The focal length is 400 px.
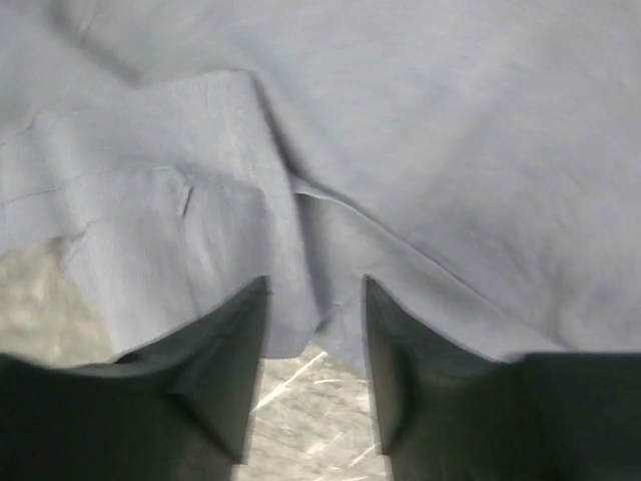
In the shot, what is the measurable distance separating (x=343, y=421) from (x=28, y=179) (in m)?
0.25

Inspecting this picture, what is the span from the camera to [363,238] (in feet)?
0.74

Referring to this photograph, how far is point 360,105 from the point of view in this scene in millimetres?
210

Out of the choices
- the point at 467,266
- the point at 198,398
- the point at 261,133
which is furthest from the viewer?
the point at 467,266

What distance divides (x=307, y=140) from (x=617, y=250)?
0.614 ft

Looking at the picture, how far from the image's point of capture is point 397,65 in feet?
0.68

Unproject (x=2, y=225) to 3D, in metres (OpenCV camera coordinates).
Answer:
(-0.199, -0.008, 0.237)

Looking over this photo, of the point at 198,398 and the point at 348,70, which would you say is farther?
the point at 348,70

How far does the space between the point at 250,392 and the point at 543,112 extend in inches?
7.87

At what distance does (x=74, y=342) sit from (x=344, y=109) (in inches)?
9.43

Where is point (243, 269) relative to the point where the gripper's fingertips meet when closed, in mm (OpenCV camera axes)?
(-39, -2, 59)

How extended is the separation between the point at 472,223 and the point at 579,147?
69 millimetres

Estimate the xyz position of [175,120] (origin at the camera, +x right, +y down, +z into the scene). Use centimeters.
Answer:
(-8.3, -6.4, 21.1)

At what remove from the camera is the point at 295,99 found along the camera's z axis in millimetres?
209

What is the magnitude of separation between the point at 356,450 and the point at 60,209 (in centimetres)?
24.6

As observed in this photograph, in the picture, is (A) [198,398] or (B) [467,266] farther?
(B) [467,266]

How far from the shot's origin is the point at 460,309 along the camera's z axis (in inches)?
9.36

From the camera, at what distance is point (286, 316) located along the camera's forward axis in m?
0.22

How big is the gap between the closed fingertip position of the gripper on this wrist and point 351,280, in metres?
0.09

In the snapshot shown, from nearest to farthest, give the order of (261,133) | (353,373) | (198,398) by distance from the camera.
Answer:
(198,398), (261,133), (353,373)

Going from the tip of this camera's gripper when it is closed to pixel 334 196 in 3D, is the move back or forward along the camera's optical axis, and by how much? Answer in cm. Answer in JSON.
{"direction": "forward", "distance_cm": 6.9}

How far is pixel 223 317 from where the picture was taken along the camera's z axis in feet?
0.33

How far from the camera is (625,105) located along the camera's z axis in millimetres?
205

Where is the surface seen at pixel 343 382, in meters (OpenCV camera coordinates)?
(0.010, 0.095, 0.260)

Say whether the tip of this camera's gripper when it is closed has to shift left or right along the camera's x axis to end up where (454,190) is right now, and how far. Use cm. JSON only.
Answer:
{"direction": "right", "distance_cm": 7.5}

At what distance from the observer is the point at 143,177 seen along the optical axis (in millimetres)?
212
